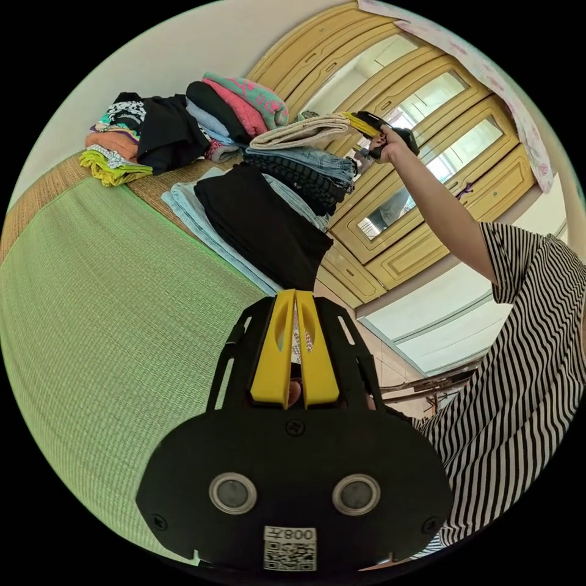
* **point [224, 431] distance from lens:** 4 cm
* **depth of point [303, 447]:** 4 cm
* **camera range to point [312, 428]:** 5 cm
